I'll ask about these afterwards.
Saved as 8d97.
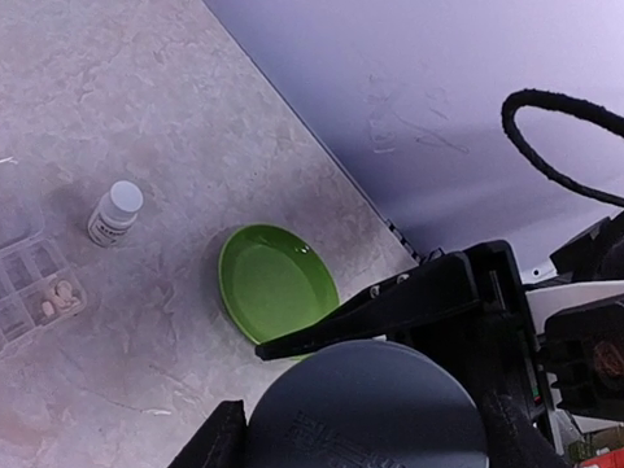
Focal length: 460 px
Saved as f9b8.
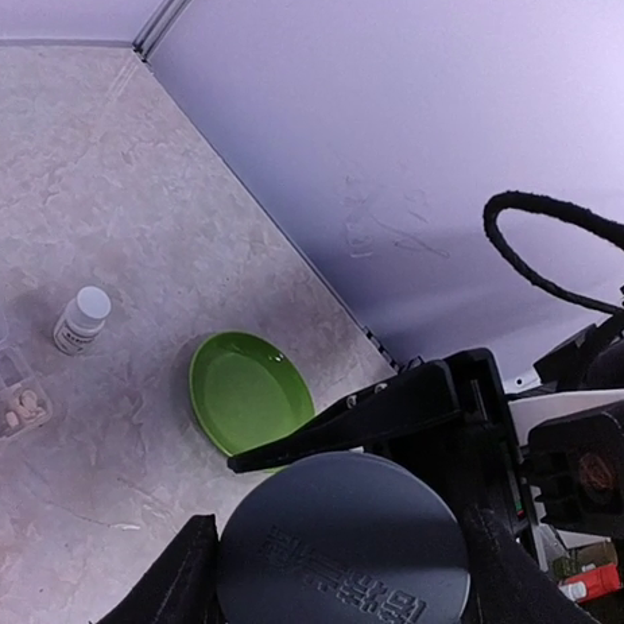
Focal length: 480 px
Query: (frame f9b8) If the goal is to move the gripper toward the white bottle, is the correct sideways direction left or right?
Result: left
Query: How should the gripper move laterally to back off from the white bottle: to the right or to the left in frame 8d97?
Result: right
